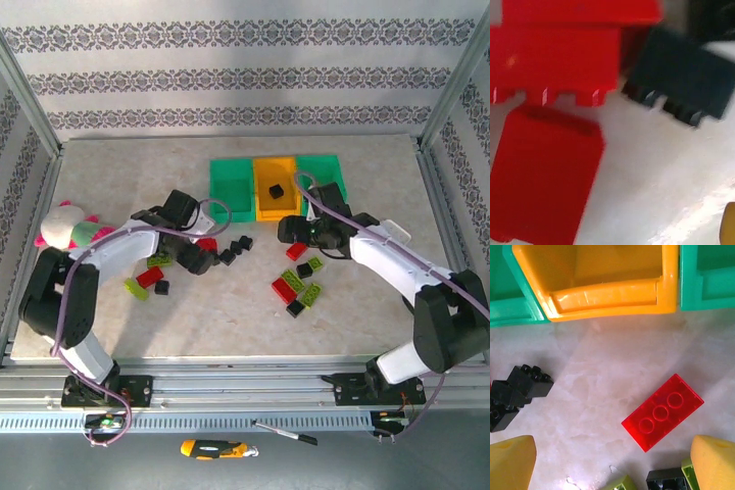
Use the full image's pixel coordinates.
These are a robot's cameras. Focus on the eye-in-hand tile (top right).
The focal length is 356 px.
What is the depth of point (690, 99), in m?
0.106
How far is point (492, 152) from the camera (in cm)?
14.2
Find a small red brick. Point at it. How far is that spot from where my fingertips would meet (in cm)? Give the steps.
Where the fingertips would meet: pixel (574, 218), depth ≈ 9.4 cm
Small red brick: pixel (541, 190), depth ≈ 11.0 cm
Forward = object depth - fingertip depth = 11.0 - 9.4 = 1.6 cm
Right of the fingertips ≈ -1.0 cm
Down from the fingertips ≈ -0.3 cm
Total distance = sqrt(forward^2 + right^2 + down^2) = sqrt(1.6^2 + (-1.0)^2 + (-0.3)^2) = 1.9 cm
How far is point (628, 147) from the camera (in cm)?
14.0
